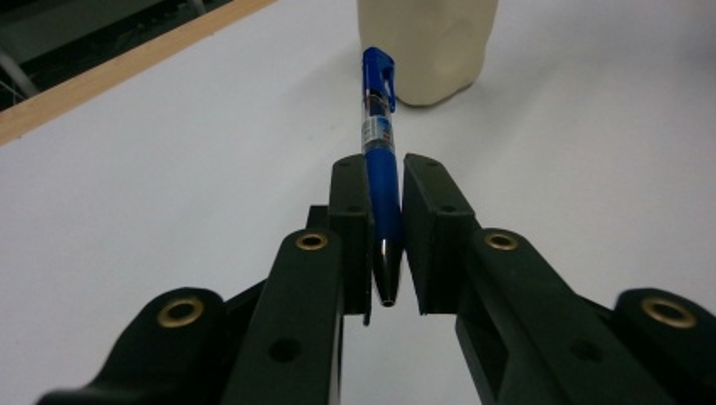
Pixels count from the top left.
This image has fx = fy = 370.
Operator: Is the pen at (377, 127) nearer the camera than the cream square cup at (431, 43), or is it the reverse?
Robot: The pen
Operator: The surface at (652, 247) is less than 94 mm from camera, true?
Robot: No
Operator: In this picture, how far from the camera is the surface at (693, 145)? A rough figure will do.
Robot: Approximately 24 cm
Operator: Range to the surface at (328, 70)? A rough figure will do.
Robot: Approximately 34 cm
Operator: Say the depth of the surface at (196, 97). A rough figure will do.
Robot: Approximately 32 cm
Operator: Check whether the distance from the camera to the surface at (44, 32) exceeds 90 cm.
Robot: Yes
